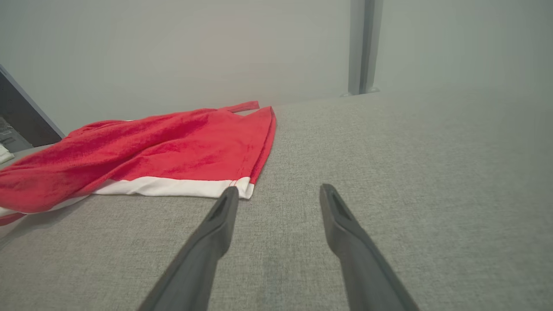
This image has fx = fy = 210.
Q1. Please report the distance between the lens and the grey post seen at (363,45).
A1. 493 mm.

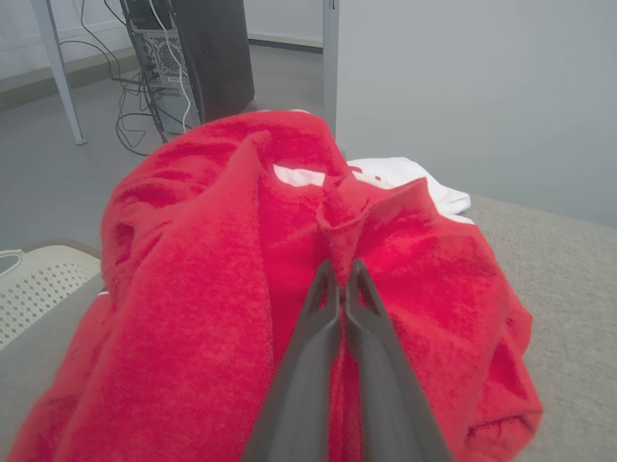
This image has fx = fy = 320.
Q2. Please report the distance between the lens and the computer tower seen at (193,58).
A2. 1066 mm.

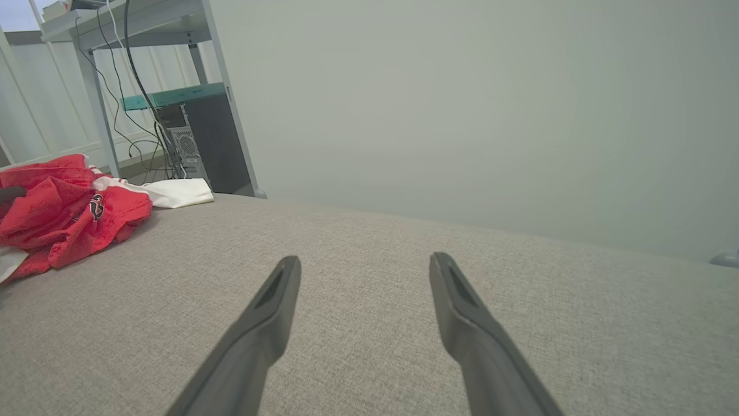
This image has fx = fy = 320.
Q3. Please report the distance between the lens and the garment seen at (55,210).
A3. 289 mm.

